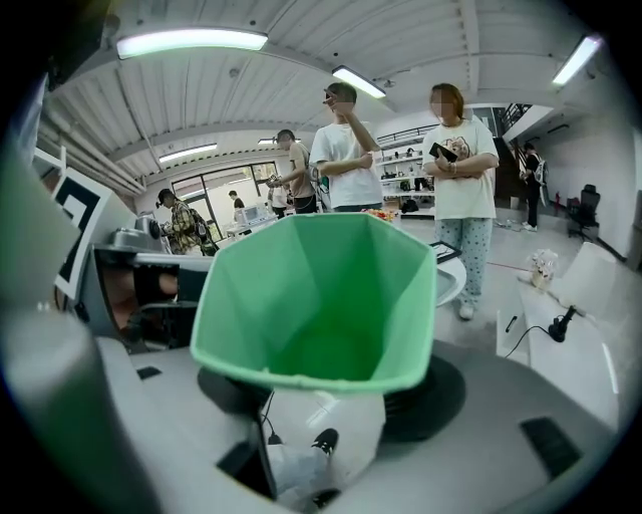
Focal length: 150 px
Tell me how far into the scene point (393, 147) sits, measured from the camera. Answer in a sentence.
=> Point (393, 147) sits about 2.95 m away.
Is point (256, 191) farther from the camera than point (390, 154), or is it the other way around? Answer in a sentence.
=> Point (256, 191) is more distant.
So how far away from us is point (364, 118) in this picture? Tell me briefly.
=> Around 2.99 m.
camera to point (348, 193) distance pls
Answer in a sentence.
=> It's about 0.91 m away.
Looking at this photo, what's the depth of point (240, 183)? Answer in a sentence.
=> It's about 3.86 m away.
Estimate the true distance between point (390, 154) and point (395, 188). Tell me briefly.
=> roughly 0.89 m
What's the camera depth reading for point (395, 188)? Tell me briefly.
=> Approximately 3.22 m.
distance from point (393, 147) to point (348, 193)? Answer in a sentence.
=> That's roughly 3.32 m.
